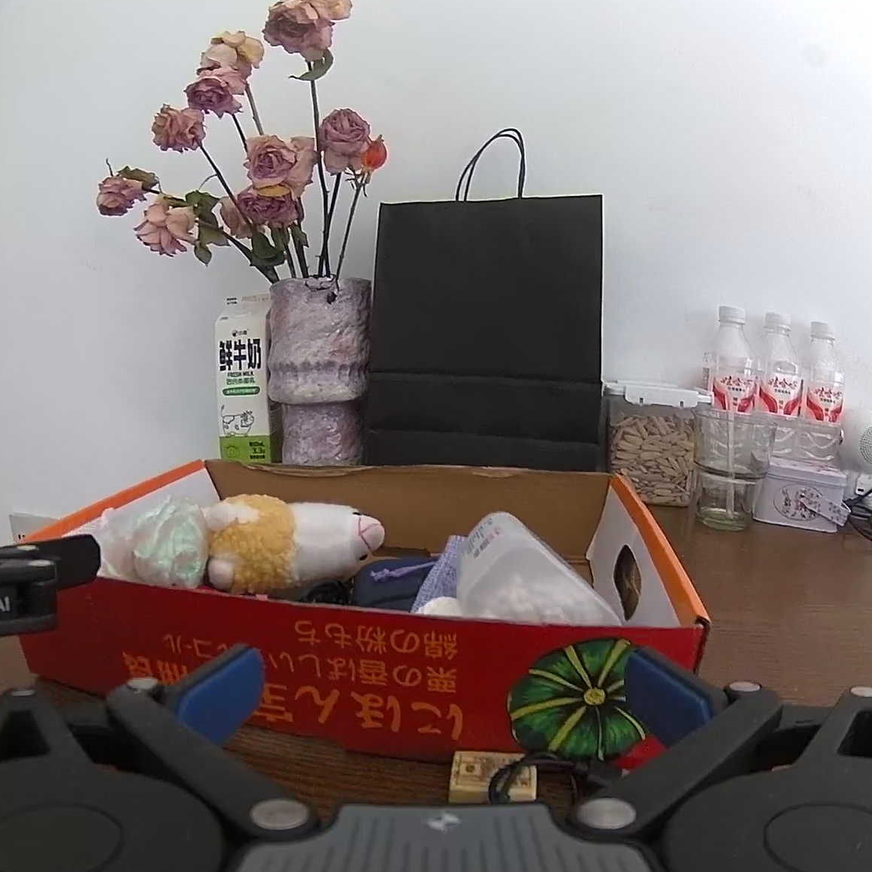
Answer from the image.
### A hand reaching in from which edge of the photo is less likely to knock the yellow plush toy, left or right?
right

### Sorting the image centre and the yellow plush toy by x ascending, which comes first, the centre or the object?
the object

